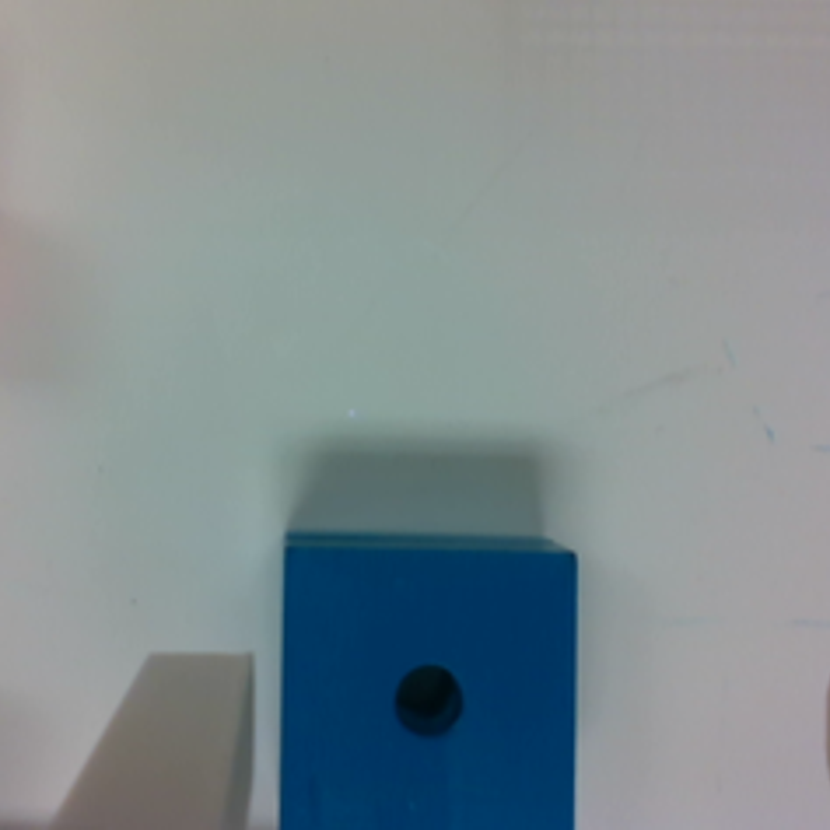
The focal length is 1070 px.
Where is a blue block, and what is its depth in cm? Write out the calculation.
Position in the image: (432, 667)
Opposite edges: (286, 681), (574, 686)
Span in pixels = sqrt((574 - 286)^2 + (686 - 681)^2) = 288 px
Real span: about 6.2 cm
Distance from the camera = focal length * real span / span in pixels = 1070 * 6.2 / 288 = 23.0 cm
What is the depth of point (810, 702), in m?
0.269
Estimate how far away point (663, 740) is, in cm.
26.7
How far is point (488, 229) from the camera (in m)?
0.269
